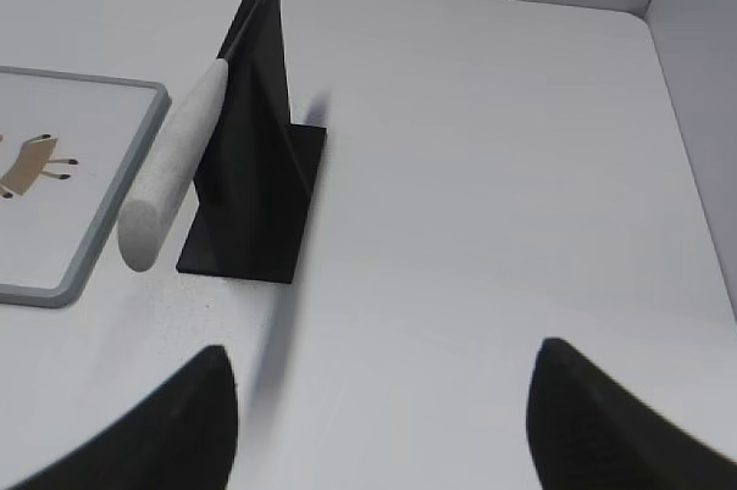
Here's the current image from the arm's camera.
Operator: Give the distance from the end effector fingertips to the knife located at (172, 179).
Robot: around 18.3 cm
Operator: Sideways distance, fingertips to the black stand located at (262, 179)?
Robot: 7.9 cm to the left
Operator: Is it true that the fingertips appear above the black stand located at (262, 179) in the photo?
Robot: no
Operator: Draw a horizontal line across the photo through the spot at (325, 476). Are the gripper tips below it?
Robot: no
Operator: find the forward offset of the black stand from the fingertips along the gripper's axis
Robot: around 30.1 cm
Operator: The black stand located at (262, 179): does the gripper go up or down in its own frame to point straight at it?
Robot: down
